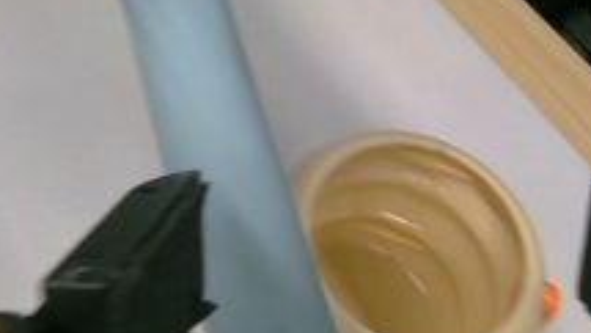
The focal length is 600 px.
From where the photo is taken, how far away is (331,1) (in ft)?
1.318

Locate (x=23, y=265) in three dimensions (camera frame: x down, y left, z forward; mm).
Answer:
(44, 121, 275)

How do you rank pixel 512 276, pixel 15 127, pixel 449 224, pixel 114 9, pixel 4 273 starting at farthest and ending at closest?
pixel 114 9 → pixel 15 127 → pixel 4 273 → pixel 449 224 → pixel 512 276

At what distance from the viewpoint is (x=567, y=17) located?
4.919 feet

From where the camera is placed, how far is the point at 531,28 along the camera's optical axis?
452mm

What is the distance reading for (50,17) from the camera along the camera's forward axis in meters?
0.355

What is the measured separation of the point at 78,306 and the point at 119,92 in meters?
0.283

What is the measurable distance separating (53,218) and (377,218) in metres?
0.154

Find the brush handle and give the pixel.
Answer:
(213, 152)

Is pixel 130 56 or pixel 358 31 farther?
pixel 358 31

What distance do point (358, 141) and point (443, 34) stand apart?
8.50 inches

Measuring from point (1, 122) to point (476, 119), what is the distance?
266mm

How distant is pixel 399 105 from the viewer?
1.183ft

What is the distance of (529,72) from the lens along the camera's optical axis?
1.390 ft

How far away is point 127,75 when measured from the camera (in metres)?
0.341

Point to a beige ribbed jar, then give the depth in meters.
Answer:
(424, 260), 0.243 meters

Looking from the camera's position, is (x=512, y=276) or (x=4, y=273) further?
(x=4, y=273)

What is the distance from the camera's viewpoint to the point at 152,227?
7.9cm

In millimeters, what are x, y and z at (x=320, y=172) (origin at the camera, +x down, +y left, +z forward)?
(2, -9, 207)
